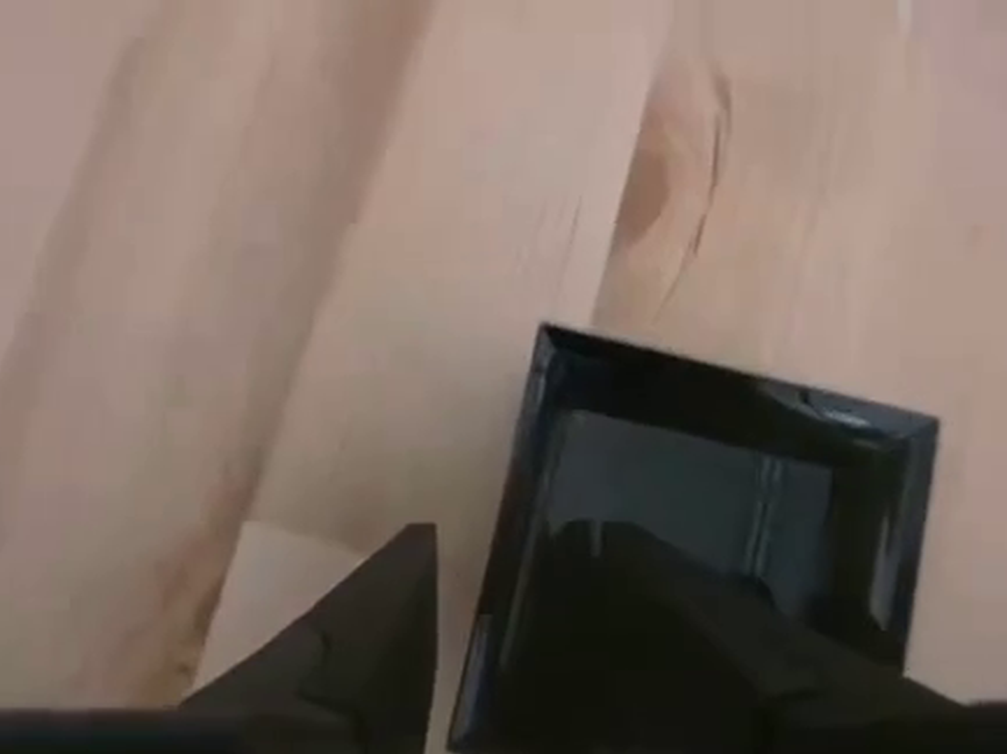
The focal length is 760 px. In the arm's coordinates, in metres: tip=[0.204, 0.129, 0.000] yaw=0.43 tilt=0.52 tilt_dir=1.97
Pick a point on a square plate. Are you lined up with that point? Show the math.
Square plate: pixel (717, 548)
Going straight down, the gripper lands at: (527, 552)
Gap right in the picture: about 0.028 m
Gap up in the picture: about 0.001 m
Picture right, in the arm's axes = (cos(yaw), sin(yaw)) = (cos(0.43), sin(0.43)) = (0.909, 0.417)
Picture up, in the arm's axes = (-sin(yaw), cos(yaw)) = (-0.417, 0.909)
Move = gap right * picture right + gap up * picture up = 0.028 * (0.909, 0.417) + 0.001 * (-0.417, 0.909) = (0.025, 0.013) m
Goal = tip + move = (0.204, 0.129) + (0.025, 0.013) = (0.229, 0.142) m
Length of the move = sqrt(0.025^2 + 0.013^2) = 0.028 m
Lined up (within 0.02 m)? 0.028 >= 0.02, so no
